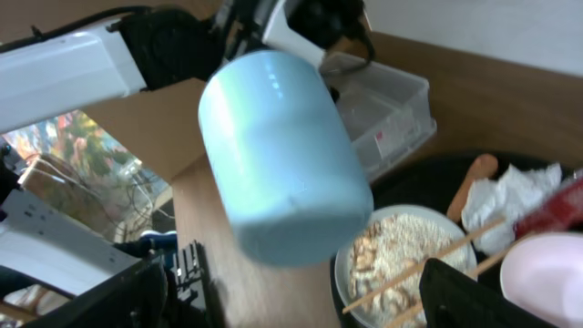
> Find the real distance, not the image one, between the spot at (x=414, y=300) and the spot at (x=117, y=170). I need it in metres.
2.410
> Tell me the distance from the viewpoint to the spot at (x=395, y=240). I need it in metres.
0.432
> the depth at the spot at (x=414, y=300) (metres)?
0.375
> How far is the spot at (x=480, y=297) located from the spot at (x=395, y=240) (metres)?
0.392
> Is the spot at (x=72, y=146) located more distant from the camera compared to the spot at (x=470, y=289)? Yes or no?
Yes.
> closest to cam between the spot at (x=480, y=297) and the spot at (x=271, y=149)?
spot at (x=480, y=297)
